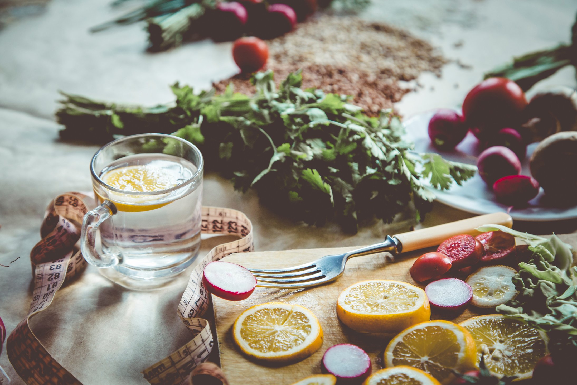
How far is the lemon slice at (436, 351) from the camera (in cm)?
50.7
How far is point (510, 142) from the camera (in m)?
0.721
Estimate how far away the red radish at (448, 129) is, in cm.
74.3
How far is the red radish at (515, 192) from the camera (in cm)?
65.4
